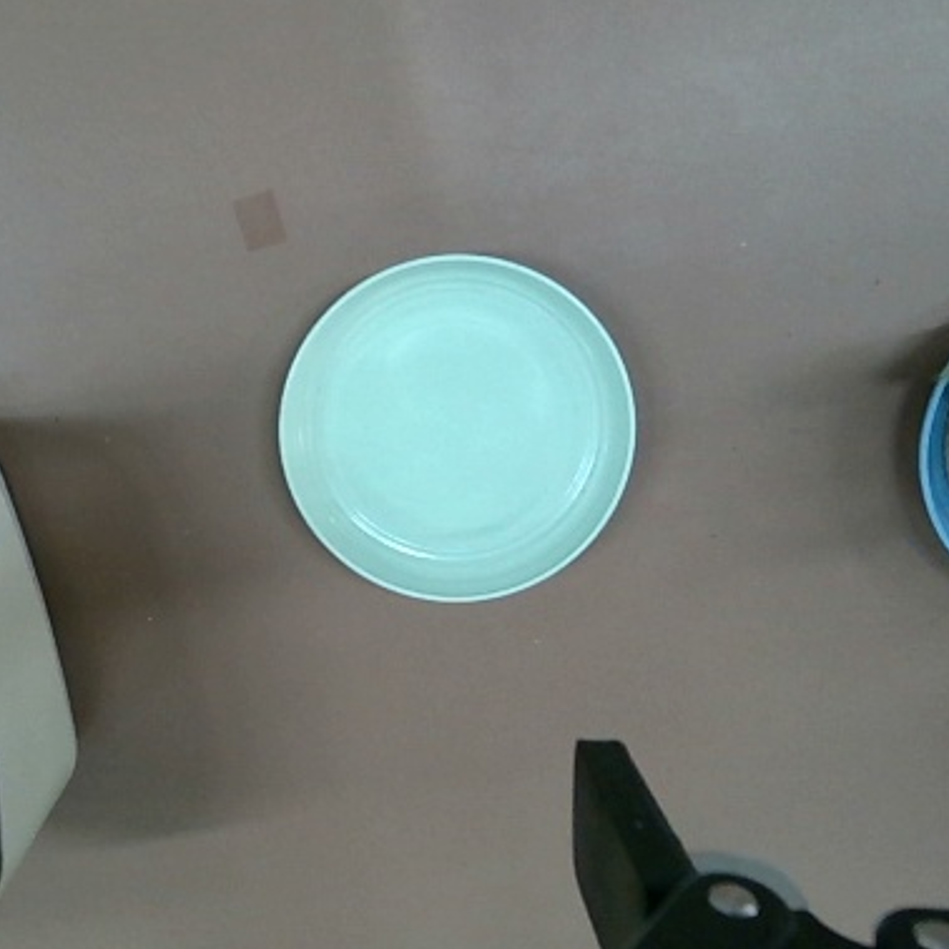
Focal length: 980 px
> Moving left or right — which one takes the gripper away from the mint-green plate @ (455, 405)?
Left
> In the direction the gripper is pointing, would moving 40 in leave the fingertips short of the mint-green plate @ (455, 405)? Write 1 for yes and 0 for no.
0
